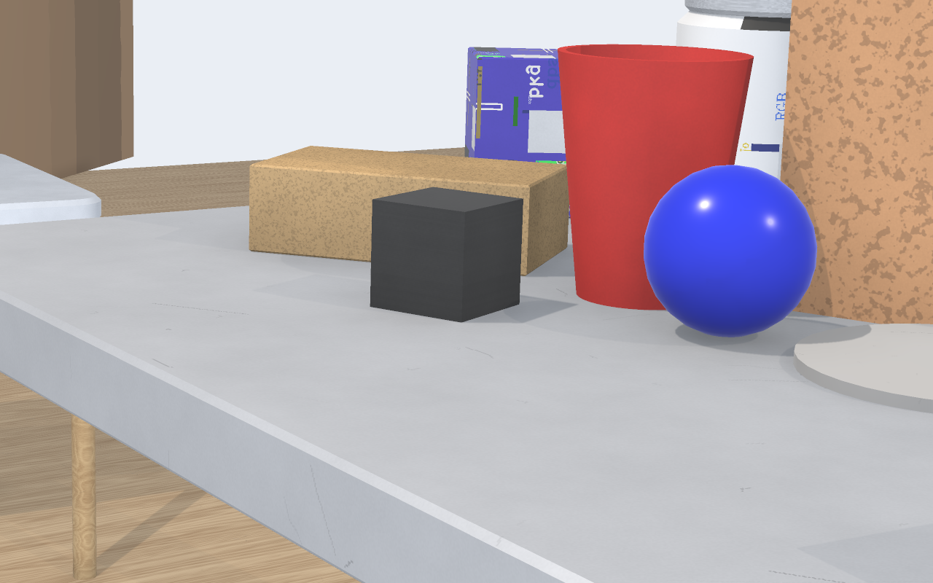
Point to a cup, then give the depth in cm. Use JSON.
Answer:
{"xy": [639, 149], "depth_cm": 65.4}

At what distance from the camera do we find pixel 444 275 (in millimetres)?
644

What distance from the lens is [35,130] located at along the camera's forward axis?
511.7 cm

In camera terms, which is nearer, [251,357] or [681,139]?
[251,357]

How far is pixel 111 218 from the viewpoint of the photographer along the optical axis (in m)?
0.820

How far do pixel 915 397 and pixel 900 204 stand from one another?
11.9 cm

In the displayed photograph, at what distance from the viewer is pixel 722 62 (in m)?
0.650

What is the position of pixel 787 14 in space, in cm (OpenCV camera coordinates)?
(12.7, -11.0, 75.9)

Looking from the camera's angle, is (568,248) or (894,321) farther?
(568,248)

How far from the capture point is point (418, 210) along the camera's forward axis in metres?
0.646

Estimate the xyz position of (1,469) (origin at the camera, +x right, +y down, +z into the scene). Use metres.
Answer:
(-0.655, 0.251, 2.695)

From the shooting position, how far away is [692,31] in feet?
2.535

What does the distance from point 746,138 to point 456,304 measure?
180mm

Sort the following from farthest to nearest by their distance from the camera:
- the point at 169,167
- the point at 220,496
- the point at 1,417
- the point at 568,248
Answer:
1. the point at 169,167
2. the point at 1,417
3. the point at 568,248
4. the point at 220,496

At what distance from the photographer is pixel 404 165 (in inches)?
29.79

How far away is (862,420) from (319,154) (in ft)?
1.023

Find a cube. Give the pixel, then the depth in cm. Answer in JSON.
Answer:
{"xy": [446, 253], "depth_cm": 64.2}

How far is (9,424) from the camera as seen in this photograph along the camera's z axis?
2.917 meters

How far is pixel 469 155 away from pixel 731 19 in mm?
156
